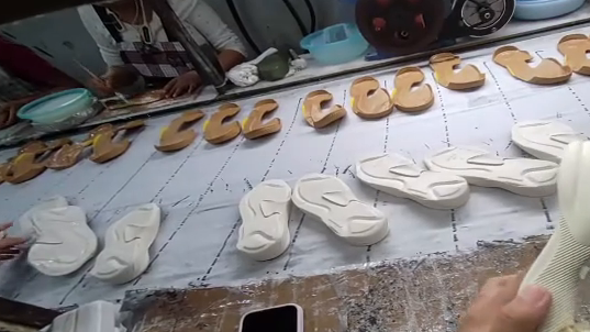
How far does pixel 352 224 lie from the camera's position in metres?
0.511

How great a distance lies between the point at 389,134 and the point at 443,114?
0.133 meters

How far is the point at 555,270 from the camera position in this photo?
13.9cm

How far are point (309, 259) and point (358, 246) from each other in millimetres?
80

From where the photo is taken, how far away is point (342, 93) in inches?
40.11

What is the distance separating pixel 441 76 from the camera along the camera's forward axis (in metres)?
0.886

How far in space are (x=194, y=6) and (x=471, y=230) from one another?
4.372 feet

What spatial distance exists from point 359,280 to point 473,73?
0.744 metres

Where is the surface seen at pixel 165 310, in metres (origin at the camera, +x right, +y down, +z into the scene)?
(-0.174, 0.263, 0.510)

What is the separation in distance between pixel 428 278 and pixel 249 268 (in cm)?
29.8

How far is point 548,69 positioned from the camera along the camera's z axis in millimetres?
737

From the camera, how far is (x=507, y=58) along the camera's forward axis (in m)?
0.850

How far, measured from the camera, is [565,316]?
0.418ft

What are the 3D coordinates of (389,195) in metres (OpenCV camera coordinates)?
(0.156, 0.063, 0.572)

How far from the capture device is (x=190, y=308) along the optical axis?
19.55 inches

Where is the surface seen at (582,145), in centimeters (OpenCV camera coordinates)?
(15.0, -1.8, 15.9)

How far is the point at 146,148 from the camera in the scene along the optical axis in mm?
1144
